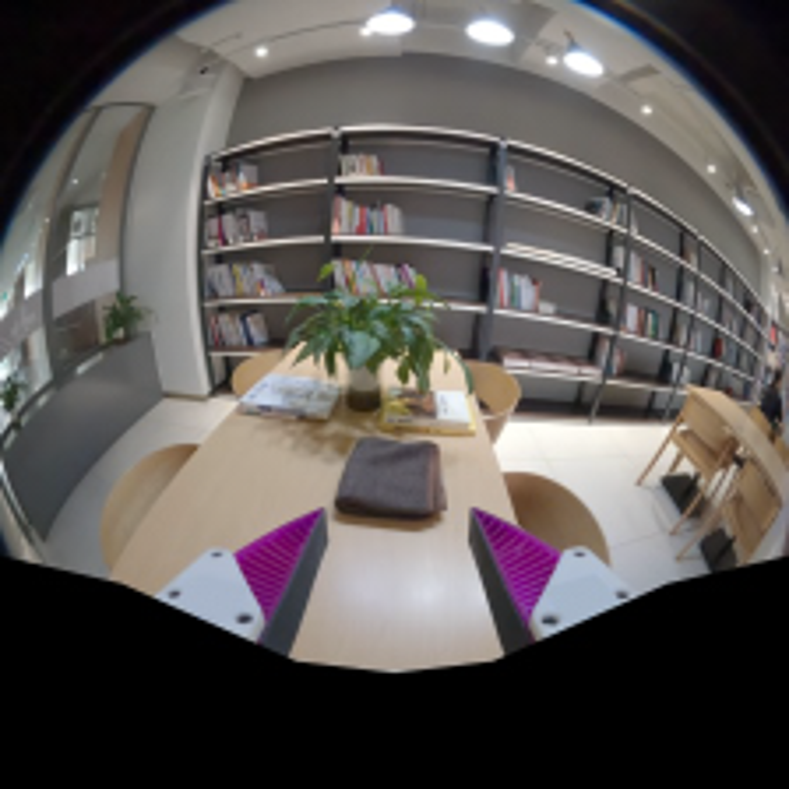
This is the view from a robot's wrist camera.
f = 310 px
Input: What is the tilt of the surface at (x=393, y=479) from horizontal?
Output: 7°.
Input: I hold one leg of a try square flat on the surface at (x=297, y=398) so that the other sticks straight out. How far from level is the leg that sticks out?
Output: 89°.
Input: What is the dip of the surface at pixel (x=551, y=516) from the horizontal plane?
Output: 61°.
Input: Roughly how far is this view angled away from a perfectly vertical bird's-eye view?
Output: 63°.
